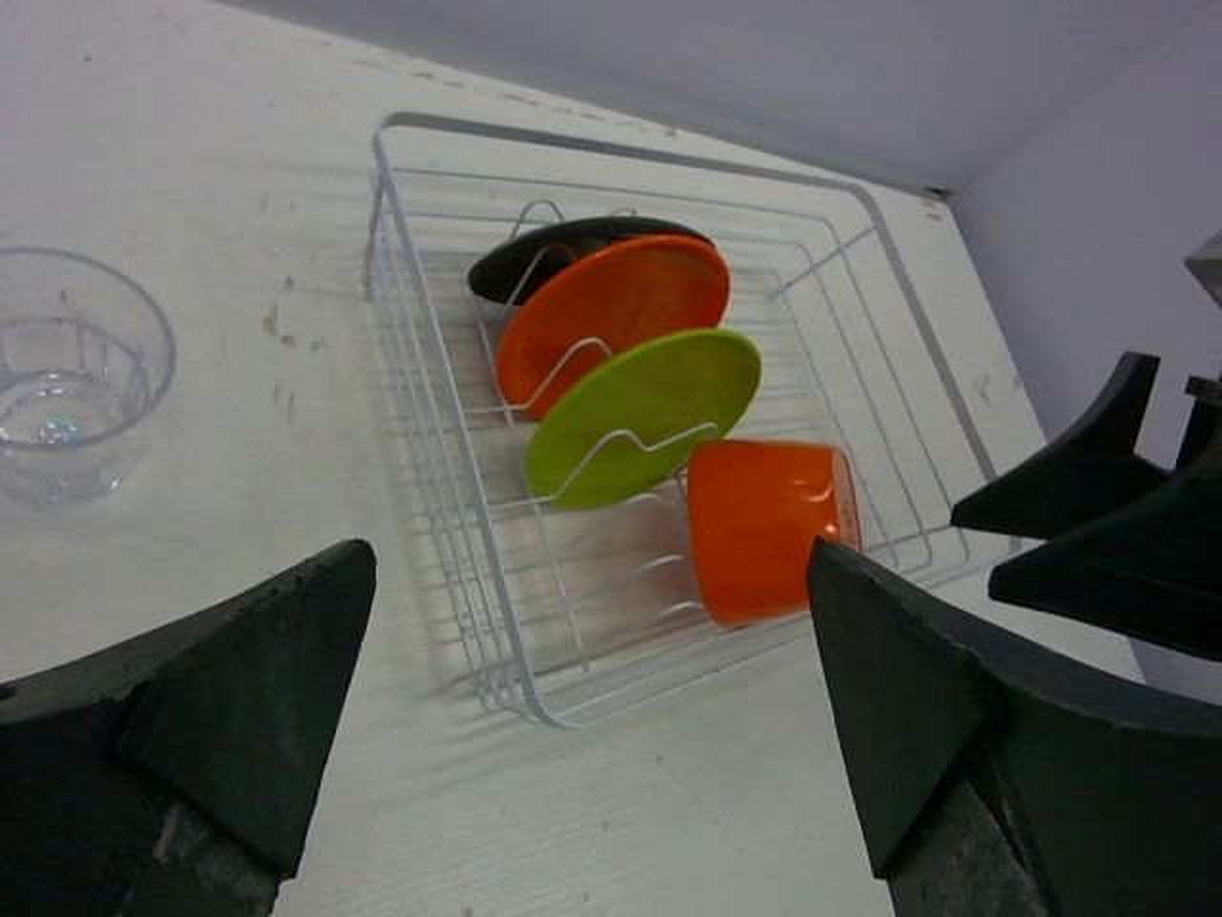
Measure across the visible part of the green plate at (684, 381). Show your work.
Real size ~ 14.4 cm
Edges: (533, 492), (748, 339)
Size in the image = sqrt((748 - 533)**2 + (492 - 339)**2) = 264 px
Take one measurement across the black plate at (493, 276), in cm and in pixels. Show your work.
Real size ~ 11.9 cm
Edges: (468, 284), (669, 221)
Size in the image = sqrt((669 - 468)**2 + (284 - 221)**2) = 211 px
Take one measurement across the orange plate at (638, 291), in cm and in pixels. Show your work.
Real size ~ 13.8 cm
Edges: (497, 372), (718, 255)
Size in the image = sqrt((718 - 497)**2 + (372 - 255)**2) = 250 px
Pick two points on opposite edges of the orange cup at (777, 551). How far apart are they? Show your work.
Real size ~ 9.3 cm
Edges: (764, 443), (785, 613)
Size in the image = sqrt((785 - 764)**2 + (613 - 443)**2) = 171 px
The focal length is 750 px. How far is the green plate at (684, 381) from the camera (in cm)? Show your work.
Depth = focal length * real size / size in the image = 750 * 14.4 / 264 = 40.9 cm
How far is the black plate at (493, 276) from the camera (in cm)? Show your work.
Depth = focal length * real size / size in the image = 750 * 11.9 / 211 = 42.3 cm
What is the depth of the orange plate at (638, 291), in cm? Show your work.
Depth = focal length * real size / size in the image = 750 * 13.8 / 250 = 41.4 cm
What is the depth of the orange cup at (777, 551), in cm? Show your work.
Depth = focal length * real size / size in the image = 750 * 9.3 / 171 = 40.8 cm
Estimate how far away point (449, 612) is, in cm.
40.3
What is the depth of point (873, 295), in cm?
74.9
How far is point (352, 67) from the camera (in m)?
0.501
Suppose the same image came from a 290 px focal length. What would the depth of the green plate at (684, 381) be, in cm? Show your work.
Depth = focal length * real size / size in the image = 290 * 14.4 / 264 = 15.8 cm
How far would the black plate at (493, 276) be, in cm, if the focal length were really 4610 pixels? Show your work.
Depth = focal length * real size / size in the image = 4610 * 11.9 / 211 = 260.0 cm
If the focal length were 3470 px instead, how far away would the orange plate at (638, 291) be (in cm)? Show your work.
Depth = focal length * real size / size in the image = 3470 * 13.8 / 250 = 191.5 cm
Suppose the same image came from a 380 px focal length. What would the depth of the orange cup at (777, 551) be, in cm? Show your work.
Depth = focal length * real size / size in the image = 380 * 9.3 / 171 = 20.7 cm
